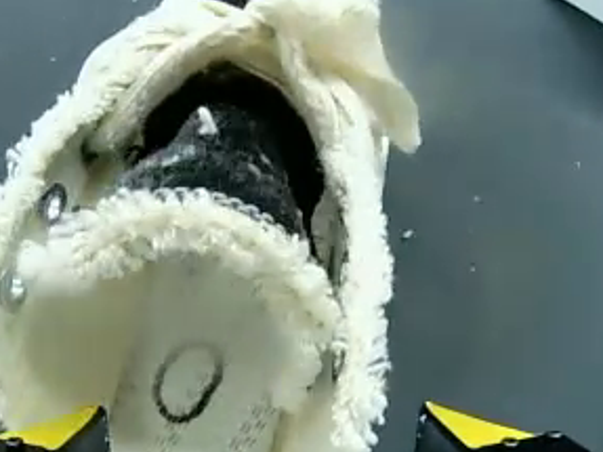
the shoe @ (204, 286) camera range: 0.154 metres
camera proximity the desk @ (580, 223) vs the spot at pixel (410, 387): the spot at pixel (410, 387)
depth margin the spot at pixel (448, 228) over the spot at pixel (339, 141): 0.096 metres
lens-to-spot at pixel (358, 110) distance: 0.102 metres
the spot at pixel (269, 57) distance from lens: 0.103 metres
